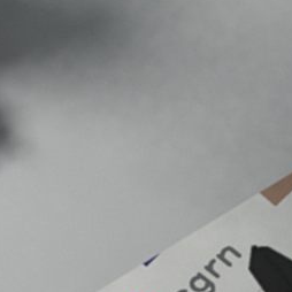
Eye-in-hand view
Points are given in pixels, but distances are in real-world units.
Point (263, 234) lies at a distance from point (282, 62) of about 4 inches.
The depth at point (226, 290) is 11 inches.
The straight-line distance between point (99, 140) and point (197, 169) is 2 inches.
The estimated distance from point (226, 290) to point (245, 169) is 3 inches.
